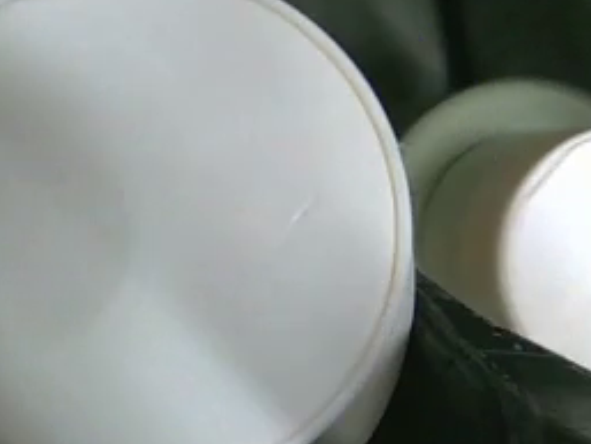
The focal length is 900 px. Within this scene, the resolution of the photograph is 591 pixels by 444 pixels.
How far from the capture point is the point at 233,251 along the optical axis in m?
0.100

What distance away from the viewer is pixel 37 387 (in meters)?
0.091

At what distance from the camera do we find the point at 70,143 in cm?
9.8

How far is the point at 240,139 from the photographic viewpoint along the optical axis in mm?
103

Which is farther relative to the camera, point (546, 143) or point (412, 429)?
point (546, 143)

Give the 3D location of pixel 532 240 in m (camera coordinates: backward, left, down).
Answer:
(-0.156, -0.038, 0.003)

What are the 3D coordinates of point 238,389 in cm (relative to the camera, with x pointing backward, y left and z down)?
(-9.6, 0.6, 1.8)

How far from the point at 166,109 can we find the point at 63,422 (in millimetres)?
36

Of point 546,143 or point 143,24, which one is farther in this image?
point 546,143

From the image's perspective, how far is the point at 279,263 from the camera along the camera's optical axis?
0.331 feet

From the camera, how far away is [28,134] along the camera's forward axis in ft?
0.319

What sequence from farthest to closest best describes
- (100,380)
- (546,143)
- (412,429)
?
(546,143) > (412,429) > (100,380)

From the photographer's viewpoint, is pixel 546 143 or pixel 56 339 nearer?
pixel 56 339

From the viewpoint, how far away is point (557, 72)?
0.860 ft

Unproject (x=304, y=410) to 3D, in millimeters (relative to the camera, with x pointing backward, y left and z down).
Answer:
(-97, -1, 20)

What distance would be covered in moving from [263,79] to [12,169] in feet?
0.101

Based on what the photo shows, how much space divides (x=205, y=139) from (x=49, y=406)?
0.034 m

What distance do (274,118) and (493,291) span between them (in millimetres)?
66

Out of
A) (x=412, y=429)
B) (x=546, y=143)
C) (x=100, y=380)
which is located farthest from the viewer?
(x=546, y=143)

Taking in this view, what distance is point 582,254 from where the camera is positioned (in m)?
0.157

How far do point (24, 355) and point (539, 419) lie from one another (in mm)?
50

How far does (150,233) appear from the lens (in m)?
0.098
